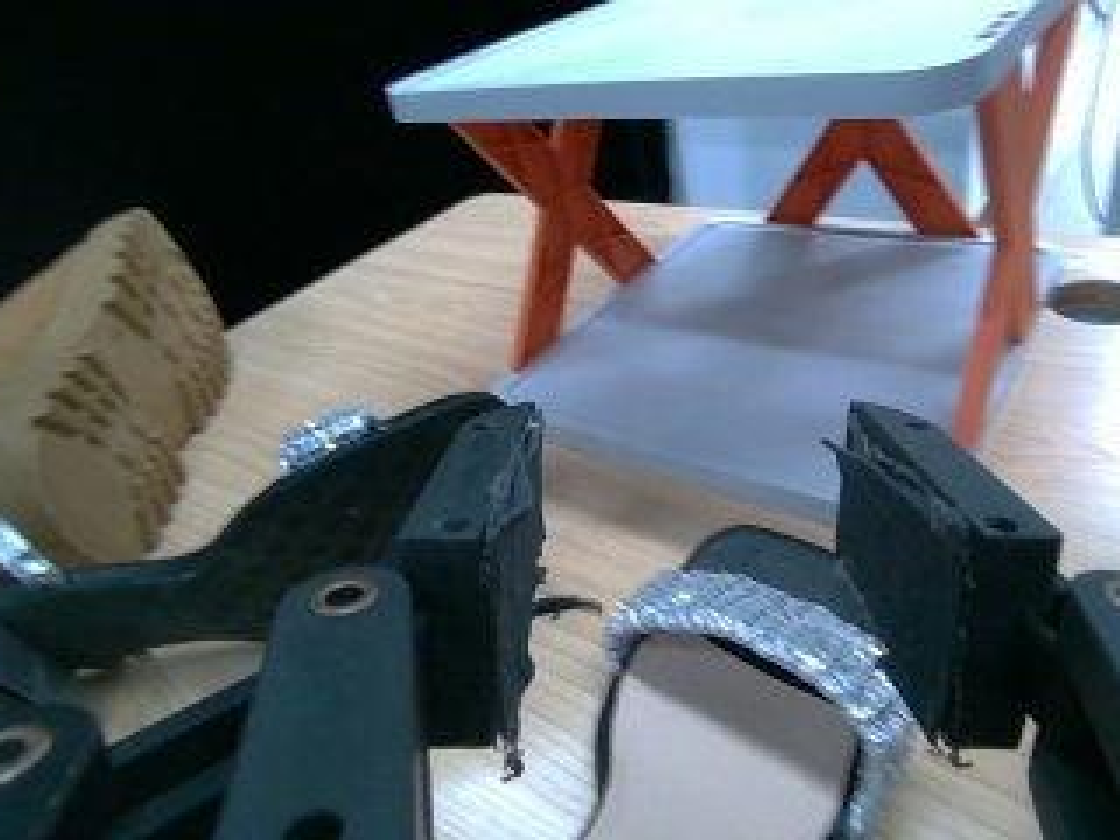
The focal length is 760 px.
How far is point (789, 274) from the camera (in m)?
0.470
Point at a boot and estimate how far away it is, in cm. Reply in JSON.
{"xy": [50, 407], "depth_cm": 32.7}
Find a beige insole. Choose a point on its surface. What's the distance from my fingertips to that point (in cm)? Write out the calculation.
Where the fingertips would meet: at (687, 462), depth ≈ 11.2 cm
Beige insole: at (736, 747), depth ≈ 21.9 cm
Forward = object depth - fingertip depth = 21.9 - 11.2 = 10.7 cm
Right of the fingertips ≈ 2.3 cm
Down from the fingertips ≈ 8.9 cm
Straight-line distance = sqrt(forward^2 + right^2 + down^2) = sqrt(10.7^2 + 2.3^2 + 8.9^2) = 14.1 cm
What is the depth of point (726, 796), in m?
0.206
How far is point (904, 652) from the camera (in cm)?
8.7
